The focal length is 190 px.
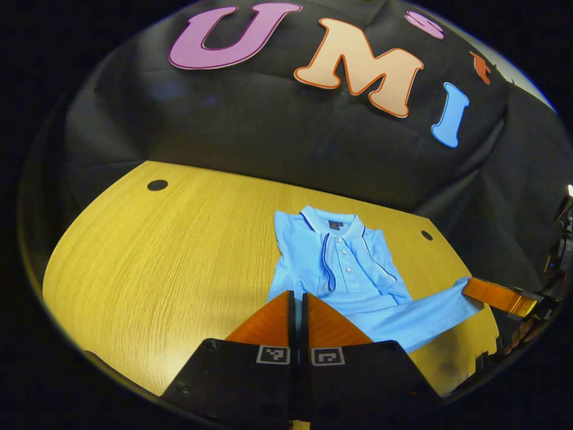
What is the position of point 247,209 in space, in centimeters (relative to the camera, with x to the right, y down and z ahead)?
(-8.2, -1.3, 39.2)

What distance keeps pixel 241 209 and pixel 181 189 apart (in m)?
0.16

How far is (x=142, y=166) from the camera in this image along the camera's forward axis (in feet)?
1.38

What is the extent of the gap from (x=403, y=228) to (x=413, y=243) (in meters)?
0.07

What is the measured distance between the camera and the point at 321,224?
0.39 metres

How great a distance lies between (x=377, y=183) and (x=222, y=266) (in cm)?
50.1

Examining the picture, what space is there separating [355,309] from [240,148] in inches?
17.93

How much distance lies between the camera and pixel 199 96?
32.9 cm

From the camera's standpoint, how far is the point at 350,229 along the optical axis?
0.40 metres

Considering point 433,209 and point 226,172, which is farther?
point 433,209

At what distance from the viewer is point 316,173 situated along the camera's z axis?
50.3 cm

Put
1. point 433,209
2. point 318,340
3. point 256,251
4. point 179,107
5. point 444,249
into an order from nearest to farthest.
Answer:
point 318,340 → point 256,251 → point 179,107 → point 444,249 → point 433,209

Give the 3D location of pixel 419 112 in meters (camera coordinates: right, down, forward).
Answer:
(0.372, -0.340, 0.371)

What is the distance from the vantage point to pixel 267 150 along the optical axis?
1.476ft

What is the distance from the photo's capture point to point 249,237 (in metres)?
0.33

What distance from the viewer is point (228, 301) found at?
219 mm

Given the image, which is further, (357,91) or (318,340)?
(357,91)

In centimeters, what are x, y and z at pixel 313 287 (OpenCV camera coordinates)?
(3.6, 11.7, 25.2)

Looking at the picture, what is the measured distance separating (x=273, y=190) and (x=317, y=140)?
0.18 metres

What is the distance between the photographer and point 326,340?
0.08m

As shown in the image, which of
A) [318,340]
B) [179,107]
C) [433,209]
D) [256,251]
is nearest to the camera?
[318,340]

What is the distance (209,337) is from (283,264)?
0.17 meters

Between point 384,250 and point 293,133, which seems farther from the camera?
point 293,133
